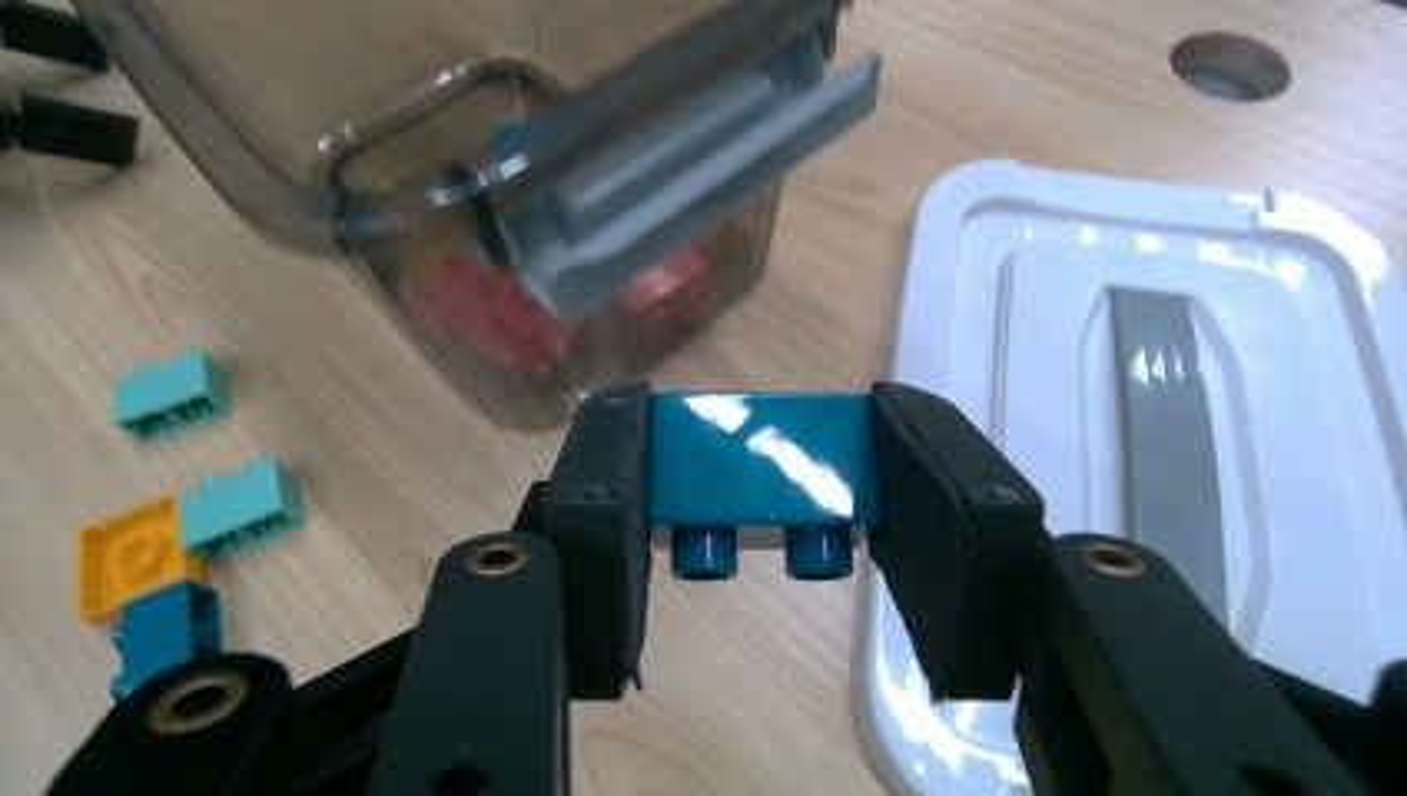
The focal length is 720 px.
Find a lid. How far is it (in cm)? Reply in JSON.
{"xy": [1156, 326], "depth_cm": 24.6}
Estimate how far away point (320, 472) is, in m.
0.25
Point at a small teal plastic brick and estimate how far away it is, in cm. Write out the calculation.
Position in the image: (174, 393)
Edge pixels: (158, 365), (181, 428)
Size in pixels = sqrt((181 - 158)**2 + (428 - 365)**2) = 67 px
True size ~ 2.3 cm
Distance from the camera = focal length * true size / size in pixels = 720 * 2.3 / 67 = 24.7 cm
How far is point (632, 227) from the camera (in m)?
0.14
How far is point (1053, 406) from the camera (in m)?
0.24
